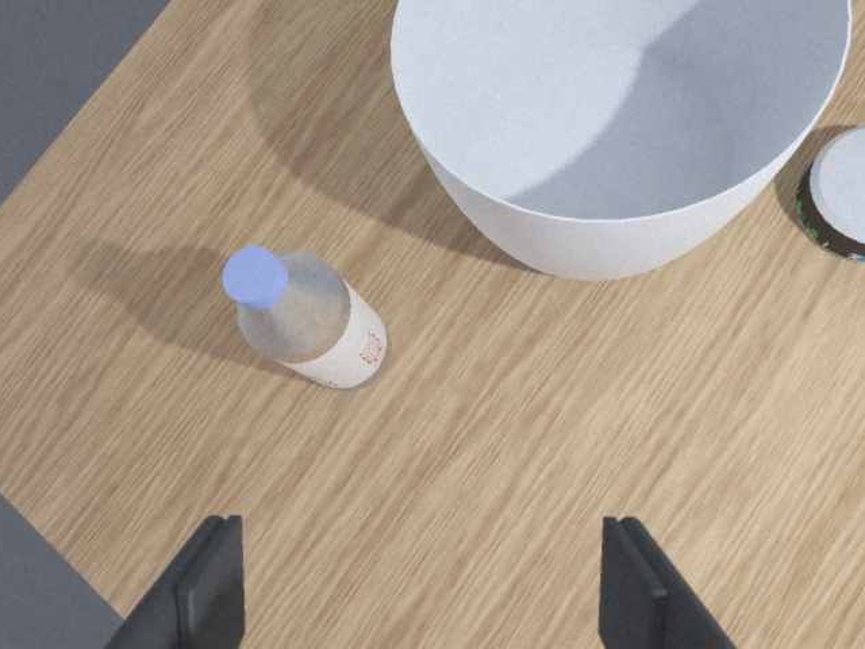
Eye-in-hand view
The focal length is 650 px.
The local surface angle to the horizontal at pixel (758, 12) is 82 deg.
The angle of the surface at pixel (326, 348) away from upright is 1 deg.
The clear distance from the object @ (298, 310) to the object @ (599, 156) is 8.1 cm.
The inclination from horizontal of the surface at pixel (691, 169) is 0 deg.
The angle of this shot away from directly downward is 19 deg.
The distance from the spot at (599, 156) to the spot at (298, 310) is 26.2 cm.
